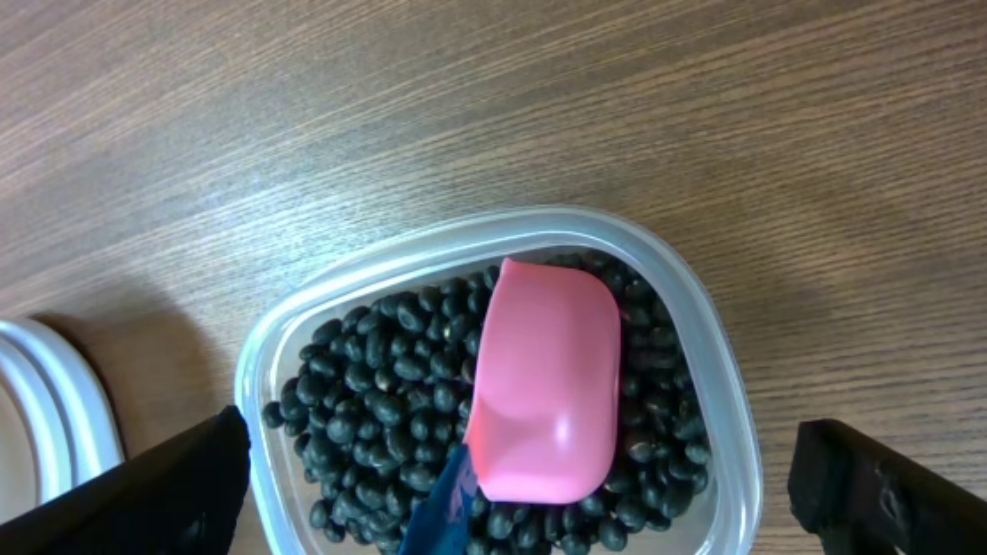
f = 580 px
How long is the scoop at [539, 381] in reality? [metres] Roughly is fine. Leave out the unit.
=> 0.07
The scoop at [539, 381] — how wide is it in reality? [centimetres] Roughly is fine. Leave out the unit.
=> 4
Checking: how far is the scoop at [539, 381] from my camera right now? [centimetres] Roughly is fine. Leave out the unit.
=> 16
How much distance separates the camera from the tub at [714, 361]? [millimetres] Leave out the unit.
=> 145
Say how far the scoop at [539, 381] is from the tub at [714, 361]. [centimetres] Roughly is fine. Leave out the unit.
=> 5
